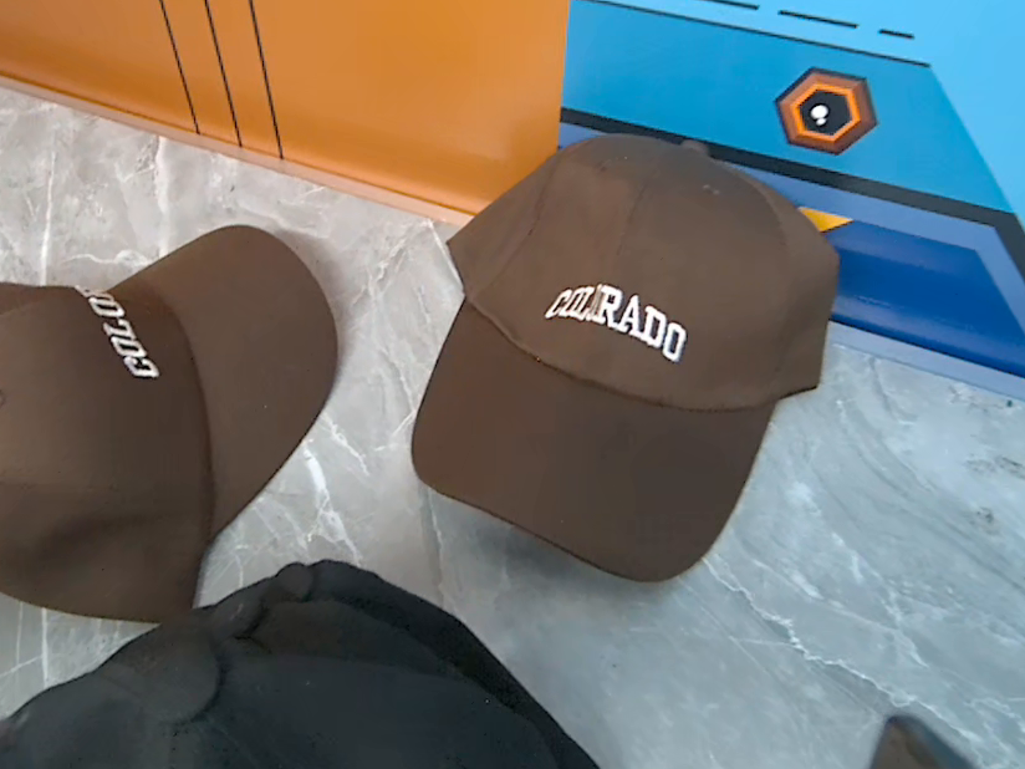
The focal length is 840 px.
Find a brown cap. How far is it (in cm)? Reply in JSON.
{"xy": [646, 276], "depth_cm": 38.6}
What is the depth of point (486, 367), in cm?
42.3
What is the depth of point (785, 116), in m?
0.427
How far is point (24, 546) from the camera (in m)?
0.330
